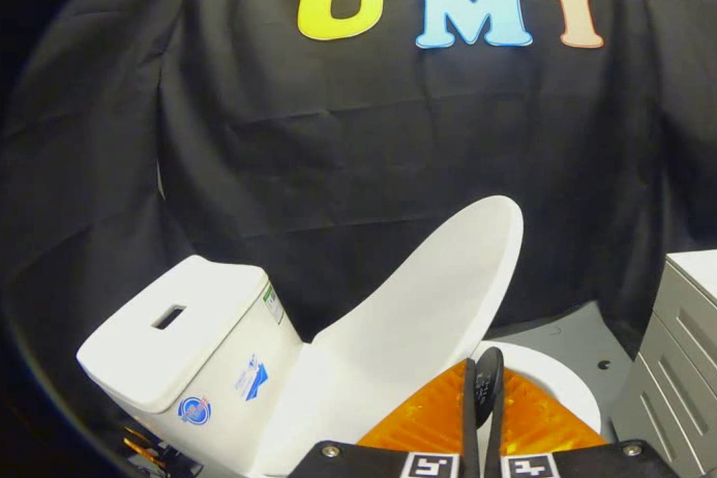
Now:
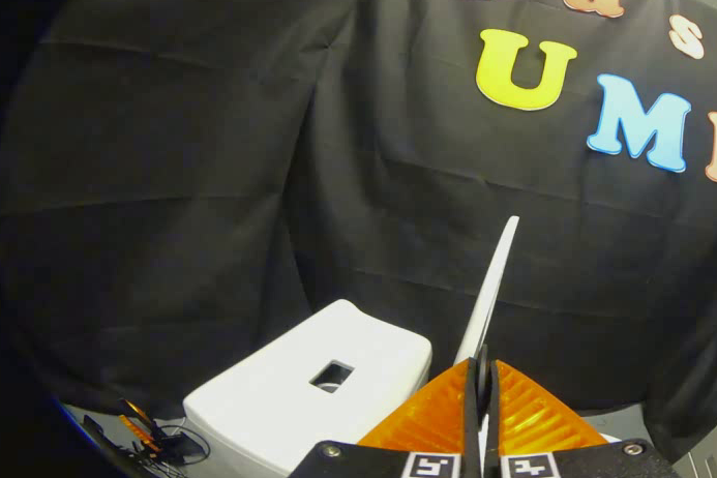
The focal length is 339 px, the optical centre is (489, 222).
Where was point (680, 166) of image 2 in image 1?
[525, 39]
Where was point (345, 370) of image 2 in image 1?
[179, 310]
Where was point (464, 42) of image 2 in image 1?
[282, 1]
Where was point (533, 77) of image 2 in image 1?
[352, 6]
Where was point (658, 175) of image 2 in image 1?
[503, 53]
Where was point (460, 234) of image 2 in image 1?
[323, 169]
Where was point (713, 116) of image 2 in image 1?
out of view
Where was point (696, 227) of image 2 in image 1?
[568, 94]
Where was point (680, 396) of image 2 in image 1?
[629, 282]
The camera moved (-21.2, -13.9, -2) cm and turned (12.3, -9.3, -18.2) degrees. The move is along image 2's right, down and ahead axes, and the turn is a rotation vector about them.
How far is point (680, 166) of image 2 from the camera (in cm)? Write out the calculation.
Same point in image 1: (525, 39)
Lens distortion: too large to triangulate
Depth by eye ≈ 104.3 cm
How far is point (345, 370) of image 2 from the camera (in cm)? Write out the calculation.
Same point in image 1: (179, 310)
Lens distortion: too large to triangulate
Depth by eye ≈ 36.3 cm
